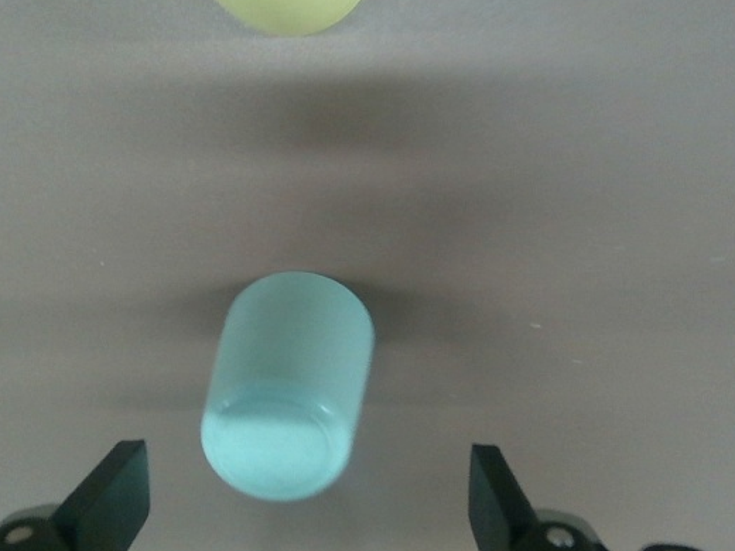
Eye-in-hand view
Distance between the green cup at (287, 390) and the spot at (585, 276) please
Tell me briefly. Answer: I get 158 millimeters.
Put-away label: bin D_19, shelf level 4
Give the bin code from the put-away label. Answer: D_19
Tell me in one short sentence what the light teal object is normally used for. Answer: It is normally used for holding drinks.
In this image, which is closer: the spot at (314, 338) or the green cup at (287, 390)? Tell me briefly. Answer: The closer one is the green cup at (287, 390).
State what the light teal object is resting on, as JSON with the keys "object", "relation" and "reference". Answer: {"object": "light teal cup", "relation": "on", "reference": "grey surface"}
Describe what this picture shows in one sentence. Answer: A light teal cup sits on a plain grey surface near two dark gripper fingers, with part of a rounded yellow-green object at the top edge.
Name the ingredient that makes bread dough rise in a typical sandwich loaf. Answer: Yeast
